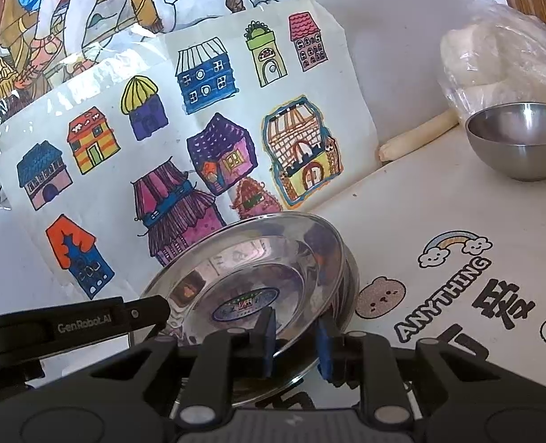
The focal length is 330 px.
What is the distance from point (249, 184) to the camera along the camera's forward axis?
32.4cm

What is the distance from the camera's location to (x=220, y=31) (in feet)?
0.894

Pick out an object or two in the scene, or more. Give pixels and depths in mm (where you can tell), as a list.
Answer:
- small steel bowl (523,139)
- table (447,215): 257 mm

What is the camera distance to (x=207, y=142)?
292 millimetres

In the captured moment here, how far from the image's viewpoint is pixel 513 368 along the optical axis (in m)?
0.126

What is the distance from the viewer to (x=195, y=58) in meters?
0.271

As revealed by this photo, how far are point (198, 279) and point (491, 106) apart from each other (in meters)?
0.340

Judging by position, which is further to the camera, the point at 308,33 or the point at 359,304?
the point at 308,33

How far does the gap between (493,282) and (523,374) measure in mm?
72

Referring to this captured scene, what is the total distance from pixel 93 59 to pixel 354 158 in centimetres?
29.2

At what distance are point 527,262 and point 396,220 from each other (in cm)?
12.6

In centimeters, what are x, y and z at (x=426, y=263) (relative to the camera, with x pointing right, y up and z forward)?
(11.2, -3.0, 22.2)

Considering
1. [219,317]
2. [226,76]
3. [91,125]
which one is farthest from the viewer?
[226,76]

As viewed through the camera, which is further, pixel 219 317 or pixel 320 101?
pixel 320 101

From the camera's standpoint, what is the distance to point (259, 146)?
12.60 inches

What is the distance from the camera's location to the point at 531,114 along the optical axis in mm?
256

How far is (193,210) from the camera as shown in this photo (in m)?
0.307

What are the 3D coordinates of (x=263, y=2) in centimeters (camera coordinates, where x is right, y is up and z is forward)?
(-1.3, 22.0, 28.1)
